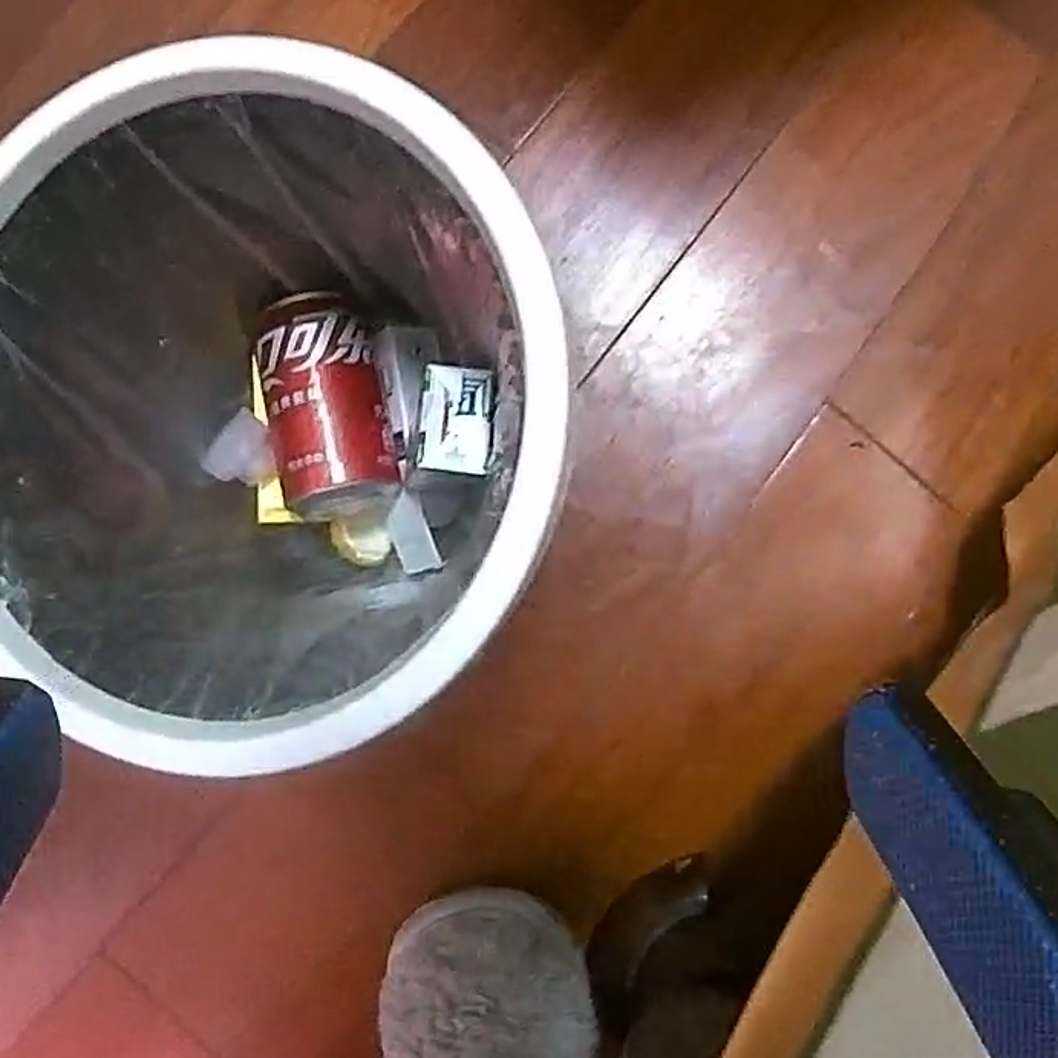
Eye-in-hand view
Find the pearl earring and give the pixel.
I don't see a pearl earring.
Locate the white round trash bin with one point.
(x=230, y=766)
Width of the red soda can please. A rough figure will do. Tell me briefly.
Approximately 0.06 m.
